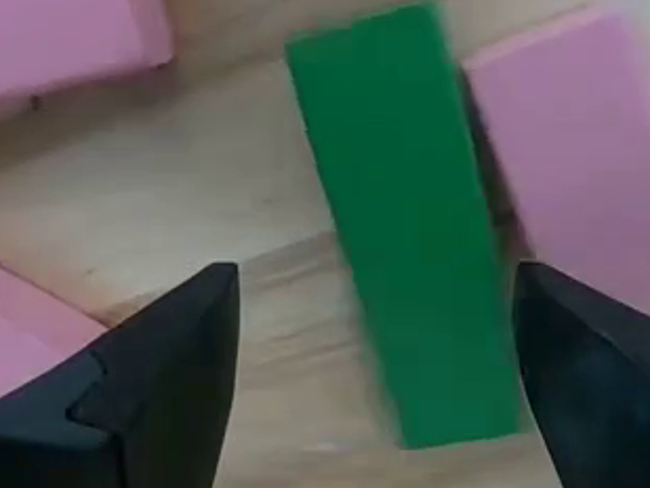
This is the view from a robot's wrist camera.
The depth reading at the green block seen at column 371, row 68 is 11 cm.
